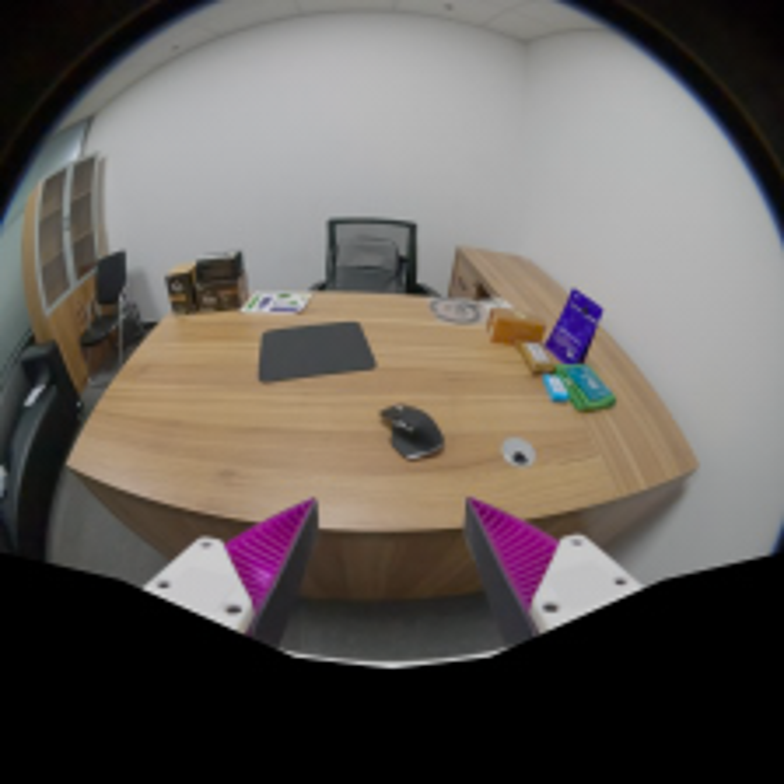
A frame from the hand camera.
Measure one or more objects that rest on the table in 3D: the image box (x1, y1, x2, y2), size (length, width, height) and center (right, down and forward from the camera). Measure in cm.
black computer mouse: [382, 402, 444, 462], [10.9, 6.8, 4.5], [3.1, 6.7, 50.6] cm

